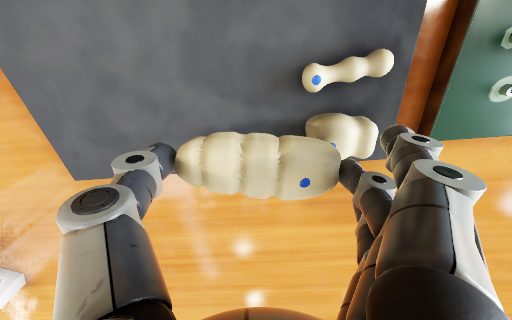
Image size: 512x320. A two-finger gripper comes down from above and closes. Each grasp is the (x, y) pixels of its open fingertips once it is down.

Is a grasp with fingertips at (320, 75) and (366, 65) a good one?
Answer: No

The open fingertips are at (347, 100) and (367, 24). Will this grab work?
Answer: Yes

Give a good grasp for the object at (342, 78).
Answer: [[342, 45], [343, 93]]

